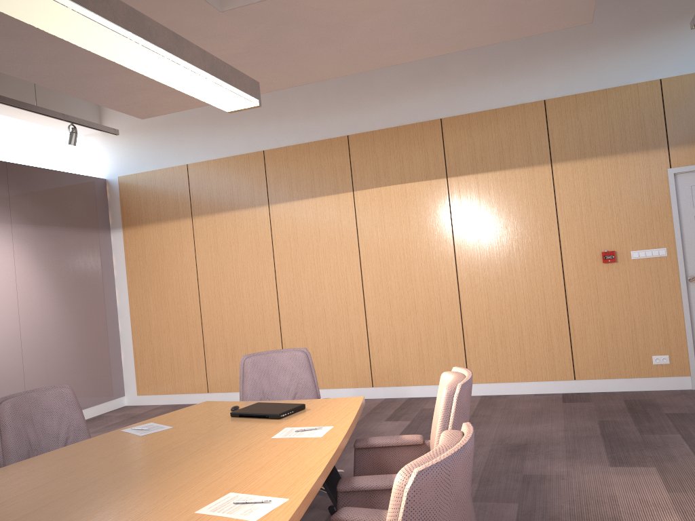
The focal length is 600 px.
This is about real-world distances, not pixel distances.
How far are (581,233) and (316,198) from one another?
2945mm

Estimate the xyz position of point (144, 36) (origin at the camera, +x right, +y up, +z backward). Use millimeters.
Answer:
(-808, 891, -2399)

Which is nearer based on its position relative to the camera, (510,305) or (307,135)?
(510,305)

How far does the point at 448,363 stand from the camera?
6582mm

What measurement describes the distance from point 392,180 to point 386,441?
4.32 metres

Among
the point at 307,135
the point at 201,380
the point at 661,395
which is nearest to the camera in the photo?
the point at 661,395

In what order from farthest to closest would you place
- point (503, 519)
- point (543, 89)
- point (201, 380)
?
1. point (201, 380)
2. point (543, 89)
3. point (503, 519)

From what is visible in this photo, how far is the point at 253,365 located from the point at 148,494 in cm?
203

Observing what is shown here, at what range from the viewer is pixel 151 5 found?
3.51 metres

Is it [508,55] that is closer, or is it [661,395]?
[661,395]

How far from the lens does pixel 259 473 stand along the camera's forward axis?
2123 millimetres

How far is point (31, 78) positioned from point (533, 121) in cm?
465

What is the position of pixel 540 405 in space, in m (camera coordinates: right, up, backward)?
(1.86, -1.39, -5.79)

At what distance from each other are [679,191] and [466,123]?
2.21m

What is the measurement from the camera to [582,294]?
20.1 ft

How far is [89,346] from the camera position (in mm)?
7492

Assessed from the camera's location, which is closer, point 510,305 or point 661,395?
point 661,395

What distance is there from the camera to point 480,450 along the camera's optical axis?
458 centimetres

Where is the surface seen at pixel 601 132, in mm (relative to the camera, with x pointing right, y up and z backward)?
(2564, 1290, -6071)

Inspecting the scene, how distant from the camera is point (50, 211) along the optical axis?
712 cm

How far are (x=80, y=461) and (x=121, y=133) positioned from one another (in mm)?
6311

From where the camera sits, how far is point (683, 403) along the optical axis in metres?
5.35

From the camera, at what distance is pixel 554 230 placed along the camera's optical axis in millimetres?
6220
